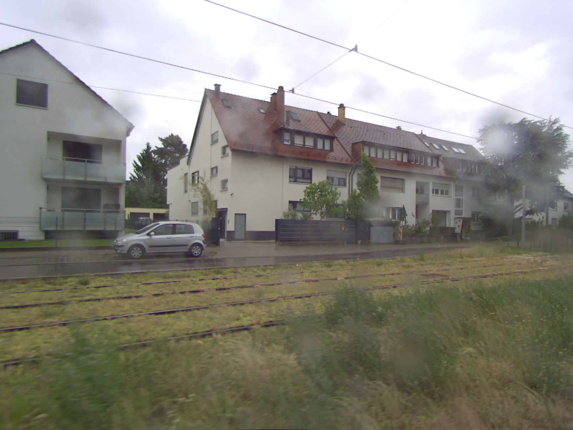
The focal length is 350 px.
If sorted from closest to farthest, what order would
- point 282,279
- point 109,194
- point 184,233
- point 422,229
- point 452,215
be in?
point 282,279 < point 184,233 < point 109,194 < point 422,229 < point 452,215

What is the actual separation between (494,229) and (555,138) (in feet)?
33.8

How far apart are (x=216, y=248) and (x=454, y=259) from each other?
1094cm

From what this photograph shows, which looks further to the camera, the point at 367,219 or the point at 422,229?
the point at 422,229

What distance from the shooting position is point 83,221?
67.5 feet

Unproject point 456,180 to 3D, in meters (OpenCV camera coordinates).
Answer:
(19.00, -3.76, 40.13)

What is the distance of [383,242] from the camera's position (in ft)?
84.2

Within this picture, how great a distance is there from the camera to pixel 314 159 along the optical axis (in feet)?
97.6

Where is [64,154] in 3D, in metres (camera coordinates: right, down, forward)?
(-12.75, -3.34, 19.94)

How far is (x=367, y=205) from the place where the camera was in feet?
92.4

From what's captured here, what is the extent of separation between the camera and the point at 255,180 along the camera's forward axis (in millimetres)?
26838

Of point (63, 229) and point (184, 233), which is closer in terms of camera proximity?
point (184, 233)

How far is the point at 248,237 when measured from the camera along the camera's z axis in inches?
1042

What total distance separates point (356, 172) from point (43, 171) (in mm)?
21866

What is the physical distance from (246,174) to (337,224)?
767 cm

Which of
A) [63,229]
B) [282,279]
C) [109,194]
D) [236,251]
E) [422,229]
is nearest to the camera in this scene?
[282,279]

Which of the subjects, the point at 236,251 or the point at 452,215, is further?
the point at 452,215

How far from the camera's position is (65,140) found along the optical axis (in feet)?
71.0

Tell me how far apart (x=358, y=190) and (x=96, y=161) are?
18.3 metres

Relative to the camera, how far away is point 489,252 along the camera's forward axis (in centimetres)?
1802

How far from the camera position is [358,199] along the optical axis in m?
27.2

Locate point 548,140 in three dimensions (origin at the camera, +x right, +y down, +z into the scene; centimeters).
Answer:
(2670, -726, 3677)

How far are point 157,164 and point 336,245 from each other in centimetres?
5175
